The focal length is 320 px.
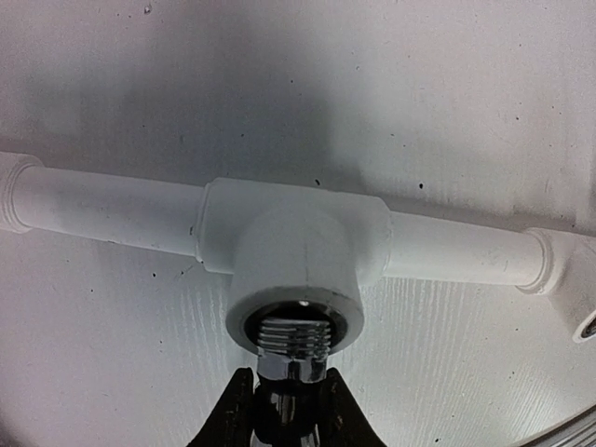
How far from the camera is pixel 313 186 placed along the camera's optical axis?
12.9cm

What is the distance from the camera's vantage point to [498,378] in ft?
0.538

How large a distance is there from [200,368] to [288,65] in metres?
0.148

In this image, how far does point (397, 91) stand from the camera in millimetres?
122

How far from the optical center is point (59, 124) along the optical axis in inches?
4.56

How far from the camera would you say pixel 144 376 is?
5.77 inches

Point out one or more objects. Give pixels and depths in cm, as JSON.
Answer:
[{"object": "silvery faucet", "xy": [291, 346], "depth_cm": 7.3}, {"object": "tee socket", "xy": [296, 270], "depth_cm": 7.5}]

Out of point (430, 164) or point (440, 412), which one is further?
point (440, 412)

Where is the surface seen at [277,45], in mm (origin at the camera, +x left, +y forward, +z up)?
(5, 116, 70)

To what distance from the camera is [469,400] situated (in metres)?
0.166

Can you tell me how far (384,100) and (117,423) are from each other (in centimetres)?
24.0

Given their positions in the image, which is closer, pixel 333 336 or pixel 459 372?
pixel 333 336

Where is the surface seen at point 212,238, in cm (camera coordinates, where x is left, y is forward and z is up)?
(2.5, 10.0, -0.7)

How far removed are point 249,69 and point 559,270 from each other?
0.168 metres

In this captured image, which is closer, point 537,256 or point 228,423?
point 228,423

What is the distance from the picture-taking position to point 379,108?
123 millimetres

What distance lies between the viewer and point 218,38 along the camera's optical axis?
114 millimetres

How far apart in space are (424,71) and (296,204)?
0.280ft
